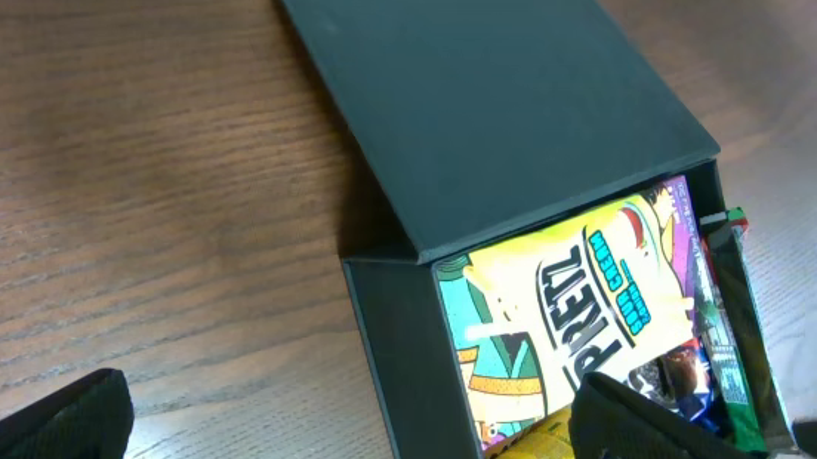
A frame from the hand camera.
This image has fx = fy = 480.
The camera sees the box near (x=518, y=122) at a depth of 22.5 centimeters.
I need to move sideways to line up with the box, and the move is 8.0 centimeters right.
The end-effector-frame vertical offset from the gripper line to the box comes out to 1.6 centimeters up.
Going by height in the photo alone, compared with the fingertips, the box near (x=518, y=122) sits higher.
